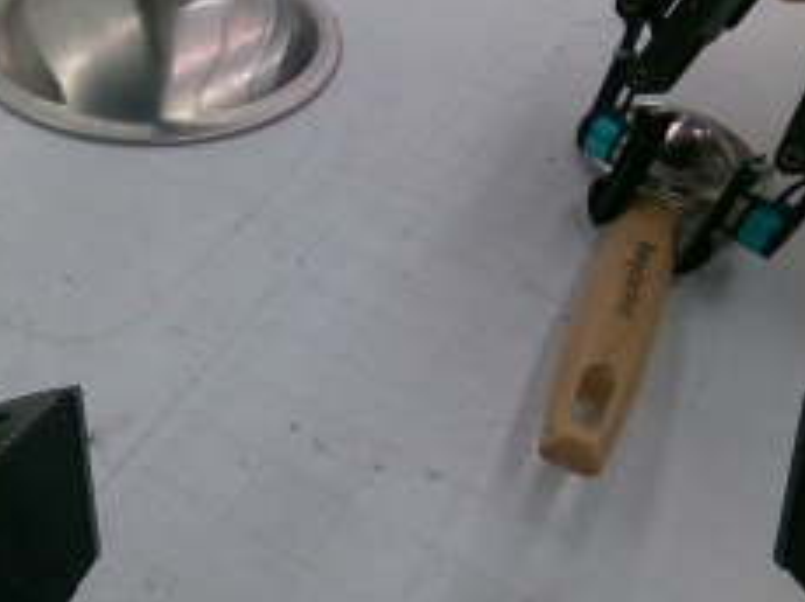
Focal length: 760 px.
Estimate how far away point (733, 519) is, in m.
0.198
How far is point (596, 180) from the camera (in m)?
0.263
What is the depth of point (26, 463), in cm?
8.0
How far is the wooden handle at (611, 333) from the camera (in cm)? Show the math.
Actual span ~ 2.2 cm
Opposite edges: (572, 320), (648, 346)
Apparent span = sqrt((648 - 572)**2 + (346 - 320)**2) = 80 px
Depth = focal length * actual span / apparent span = 760 * 2.2 / 80 = 20.9 cm
